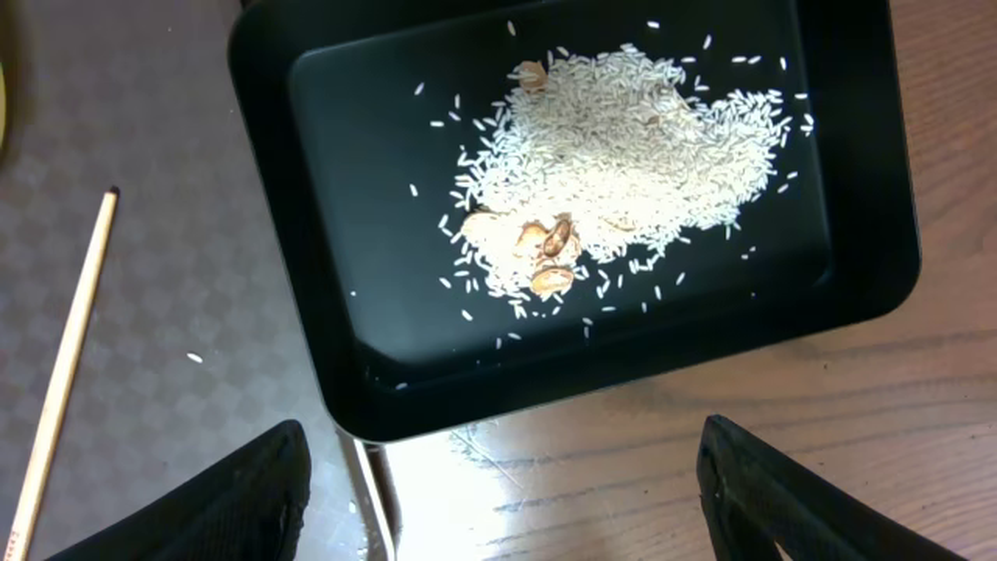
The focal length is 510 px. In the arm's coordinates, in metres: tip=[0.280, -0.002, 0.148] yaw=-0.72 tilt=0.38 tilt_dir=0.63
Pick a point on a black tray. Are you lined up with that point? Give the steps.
Black tray: at (416, 376)
Where the gripper would land: (467, 328)
Error right in the image ≈ -0.026 m
Error up in the image ≈ -0.024 m
Image right, in the arm's axes = (cos(yaw), sin(yaw)) = (cos(-0.72), sin(-0.72)) = (0.752, -0.659)
Image up, in the arm's axes = (-sin(yaw), cos(yaw)) = (0.659, 0.752)
Move = error right × image right + error up × image up = -0.026 × (0.752, -0.659) + (-0.024) × (0.659, 0.752) = (-0.035, -0.001) m
Target = tip + move = (0.280, -0.002) + (-0.035, -0.001) = (0.245, -0.003) m
Distance to move = √((-0.035)² + (-0.001)²) = 0.035 m
Lined up (within 0.02 m)? 0.035 ≥ 0.02, so no
